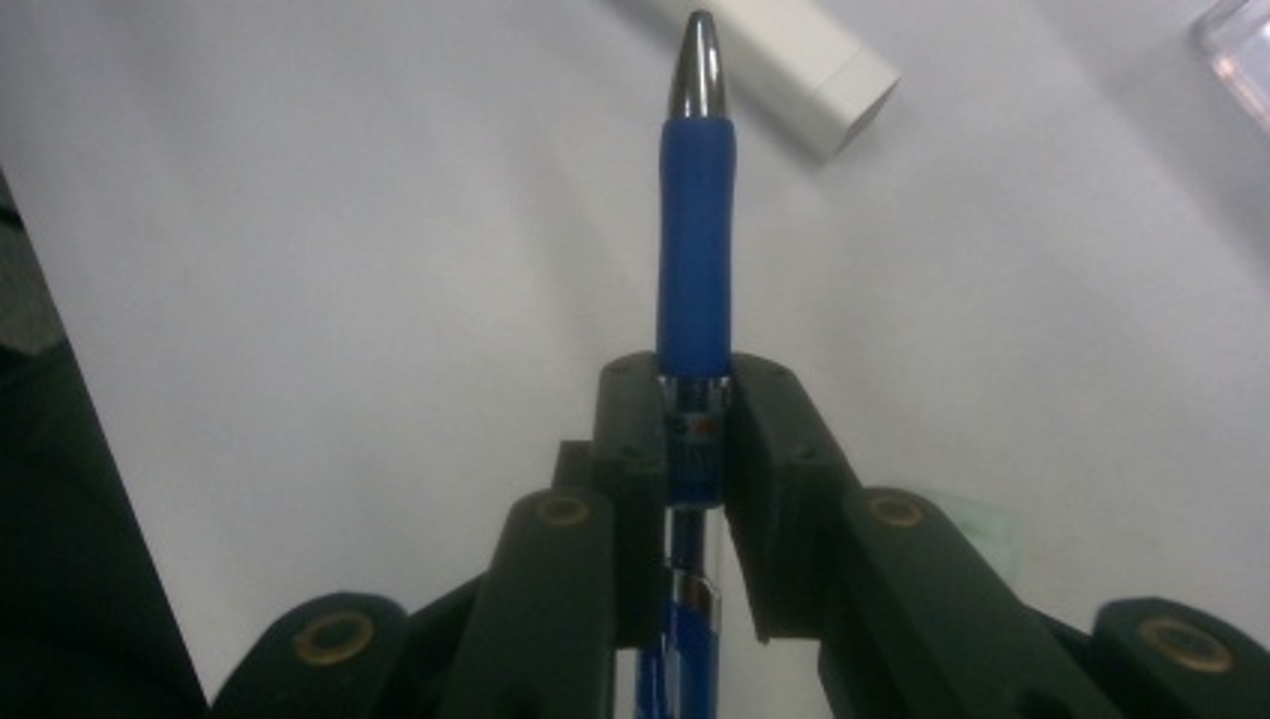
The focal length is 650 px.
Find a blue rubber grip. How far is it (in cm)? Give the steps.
Pixel: (699, 142)
Endpoints: (692, 375), (699, 121)
Size in the image = √((699 − 692)² + (375 − 121)²) = 254 px
Real size ≈ 3.3 cm
Distance = focal length × real size / size in the image = 650 × 3.3 / 254 = 8.4 cm
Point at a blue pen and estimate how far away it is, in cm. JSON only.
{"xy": [675, 690], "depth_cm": 8.8}
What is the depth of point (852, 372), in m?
0.159
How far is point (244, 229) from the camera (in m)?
0.174
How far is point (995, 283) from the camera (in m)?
0.161
